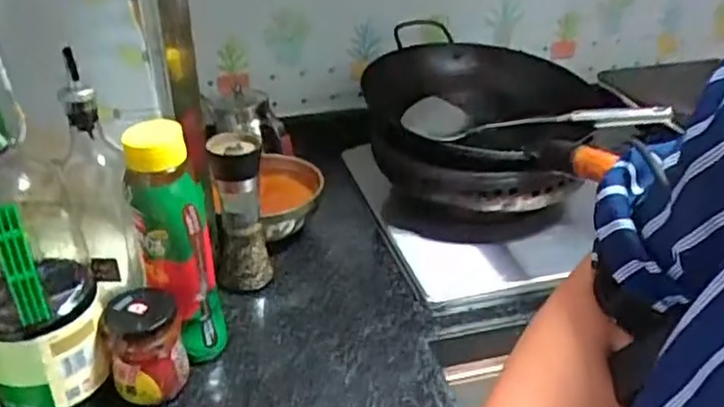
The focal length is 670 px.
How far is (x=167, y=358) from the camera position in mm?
620

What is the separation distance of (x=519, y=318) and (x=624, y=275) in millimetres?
406

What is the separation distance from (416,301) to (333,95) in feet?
1.61

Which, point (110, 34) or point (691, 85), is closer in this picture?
point (110, 34)

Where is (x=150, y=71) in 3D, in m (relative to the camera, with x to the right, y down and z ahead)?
(-0.246, -0.153, 0.772)

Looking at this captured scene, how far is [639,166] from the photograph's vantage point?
387mm

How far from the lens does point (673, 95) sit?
3.677 ft

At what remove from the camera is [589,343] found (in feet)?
1.25

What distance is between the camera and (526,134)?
89.9cm

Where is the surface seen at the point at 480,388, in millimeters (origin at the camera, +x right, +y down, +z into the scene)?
(145, 228, 820)

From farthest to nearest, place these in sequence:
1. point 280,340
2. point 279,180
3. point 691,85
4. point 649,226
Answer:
1. point 691,85
2. point 279,180
3. point 280,340
4. point 649,226

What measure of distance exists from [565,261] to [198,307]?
500 millimetres

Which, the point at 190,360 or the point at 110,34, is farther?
the point at 110,34

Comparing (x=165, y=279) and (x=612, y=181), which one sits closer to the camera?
(x=612, y=181)

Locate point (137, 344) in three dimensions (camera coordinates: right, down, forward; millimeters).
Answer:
(-199, 126, 592)

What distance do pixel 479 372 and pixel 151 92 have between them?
511 mm

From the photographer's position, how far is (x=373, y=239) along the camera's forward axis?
0.89 meters

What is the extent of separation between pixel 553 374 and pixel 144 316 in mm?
393

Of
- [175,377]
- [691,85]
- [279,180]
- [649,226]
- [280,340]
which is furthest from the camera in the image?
[691,85]

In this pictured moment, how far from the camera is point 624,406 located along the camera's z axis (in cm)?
35.9

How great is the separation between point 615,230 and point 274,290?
0.53 m

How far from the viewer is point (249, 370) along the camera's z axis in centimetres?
69.9

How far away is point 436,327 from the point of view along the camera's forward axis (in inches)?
29.07
